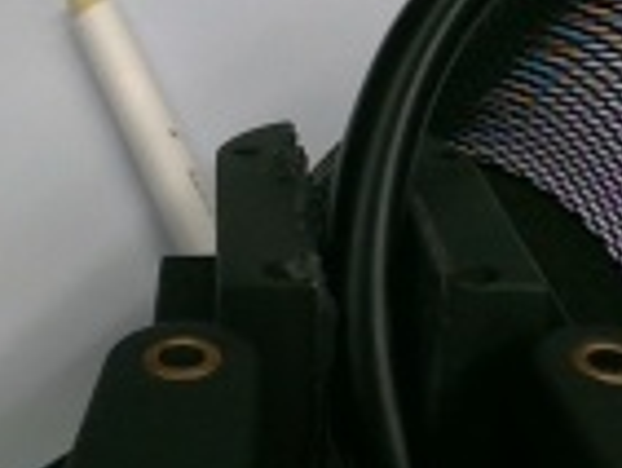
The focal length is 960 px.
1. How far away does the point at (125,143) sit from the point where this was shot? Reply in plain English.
The depth of the point at (125,143) is 23.5 cm.
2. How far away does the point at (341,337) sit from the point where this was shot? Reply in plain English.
The depth of the point at (341,337) is 8.5 cm.
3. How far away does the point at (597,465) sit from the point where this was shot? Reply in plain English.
The depth of the point at (597,465) is 6.4 cm.
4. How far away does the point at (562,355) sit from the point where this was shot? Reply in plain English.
The depth of the point at (562,355) is 7.5 cm.
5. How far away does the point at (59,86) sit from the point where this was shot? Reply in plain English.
The depth of the point at (59,86) is 23.9 cm.
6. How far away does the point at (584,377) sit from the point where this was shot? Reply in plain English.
The depth of the point at (584,377) is 7.2 cm.
